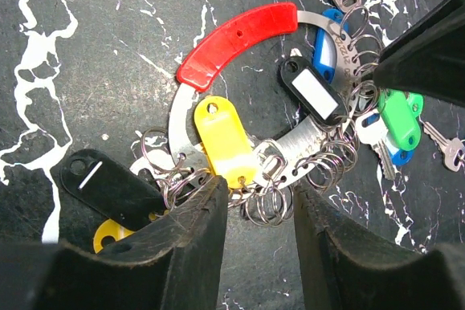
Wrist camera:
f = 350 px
Please tell me the depth of the small silver key at (451, 146) as seen from the camera. Use centimeters. Tell me briefly.
Answer:
The camera is separated from the small silver key at (451, 146) by 27.0 cm.
For my lab report, what is the width of the yellow tag at (234, 164)? Use centimeters. Tell me briefly.
Answer:
The yellow tag at (234, 164) is approximately 2.2 cm in width.
Along the viewing direction, how far away is the yellow tag at (234, 164)? Use centimeters. Tell me briefly.
Answer:
From the lens, the yellow tag at (234, 164) is about 17.4 cm away.
